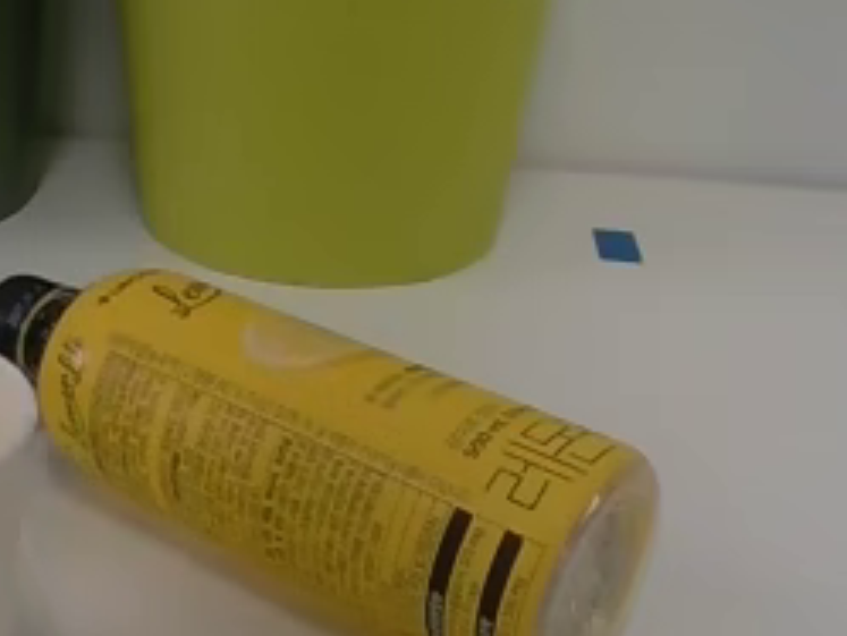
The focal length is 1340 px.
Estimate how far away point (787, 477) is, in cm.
42.6
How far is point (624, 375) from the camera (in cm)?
48.3
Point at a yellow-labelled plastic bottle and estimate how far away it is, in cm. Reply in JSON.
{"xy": [498, 549], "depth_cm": 29.0}
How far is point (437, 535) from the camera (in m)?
0.298
